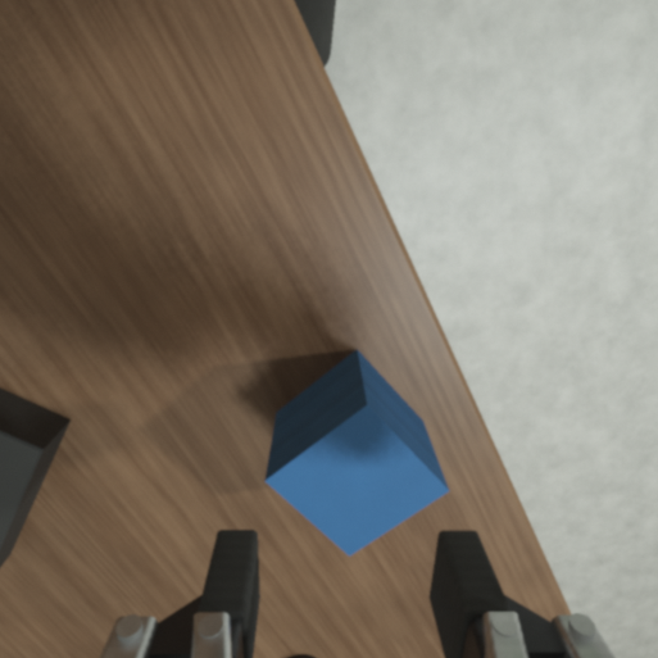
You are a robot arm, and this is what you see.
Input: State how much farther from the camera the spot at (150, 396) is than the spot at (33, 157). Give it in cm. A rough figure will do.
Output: Approximately 4 centimetres
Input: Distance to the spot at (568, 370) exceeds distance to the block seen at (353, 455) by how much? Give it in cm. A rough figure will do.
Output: Approximately 104 centimetres
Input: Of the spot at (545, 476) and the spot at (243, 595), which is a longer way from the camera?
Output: The spot at (545, 476)
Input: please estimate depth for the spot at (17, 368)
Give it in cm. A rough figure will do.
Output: Approximately 20 centimetres
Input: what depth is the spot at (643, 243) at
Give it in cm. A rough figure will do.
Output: Approximately 109 centimetres
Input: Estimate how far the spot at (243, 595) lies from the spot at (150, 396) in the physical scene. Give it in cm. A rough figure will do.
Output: Approximately 13 centimetres
